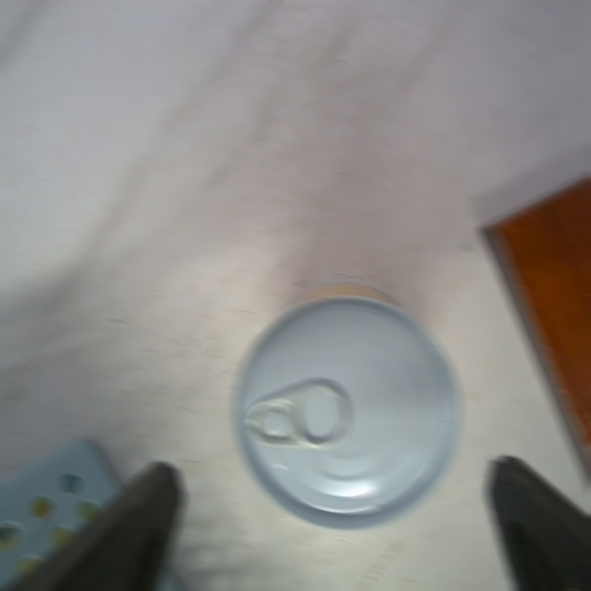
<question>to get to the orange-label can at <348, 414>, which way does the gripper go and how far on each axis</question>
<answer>right by 0 cm; up by 0 cm; forward by 2 cm</answer>
